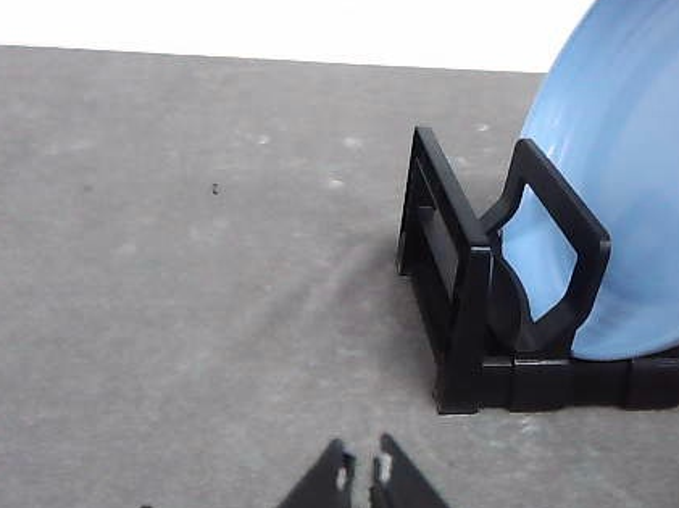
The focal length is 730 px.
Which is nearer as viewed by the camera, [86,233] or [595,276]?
[595,276]

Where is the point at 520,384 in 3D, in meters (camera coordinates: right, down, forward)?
(0.075, 0.054, 0.299)

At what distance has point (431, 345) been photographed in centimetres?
33.6

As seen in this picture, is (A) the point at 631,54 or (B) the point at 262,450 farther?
(A) the point at 631,54

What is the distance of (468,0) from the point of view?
70.0cm

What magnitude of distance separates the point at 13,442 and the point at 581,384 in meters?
0.224

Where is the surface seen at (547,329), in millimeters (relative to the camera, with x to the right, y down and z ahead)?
(87, 32, 302)

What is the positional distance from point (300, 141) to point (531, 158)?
23.4 cm

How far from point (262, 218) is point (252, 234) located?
0.020m

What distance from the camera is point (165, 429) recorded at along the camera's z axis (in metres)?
0.283

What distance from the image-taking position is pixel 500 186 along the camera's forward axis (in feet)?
1.642

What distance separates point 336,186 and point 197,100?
185 mm

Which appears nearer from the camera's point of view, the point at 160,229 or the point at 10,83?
the point at 160,229

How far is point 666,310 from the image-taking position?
286mm

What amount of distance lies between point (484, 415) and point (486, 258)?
0.076 m

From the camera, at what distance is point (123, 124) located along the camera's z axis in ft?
1.806

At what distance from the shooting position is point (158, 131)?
54.5 centimetres

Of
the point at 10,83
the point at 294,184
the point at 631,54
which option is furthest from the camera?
the point at 10,83

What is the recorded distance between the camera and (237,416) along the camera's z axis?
0.291 m

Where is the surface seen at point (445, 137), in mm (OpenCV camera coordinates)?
(83, -90, 570)

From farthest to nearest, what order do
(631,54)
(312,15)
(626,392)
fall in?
1. (312,15)
2. (631,54)
3. (626,392)

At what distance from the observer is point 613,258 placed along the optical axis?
1.097 ft

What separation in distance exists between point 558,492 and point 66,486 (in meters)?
0.177
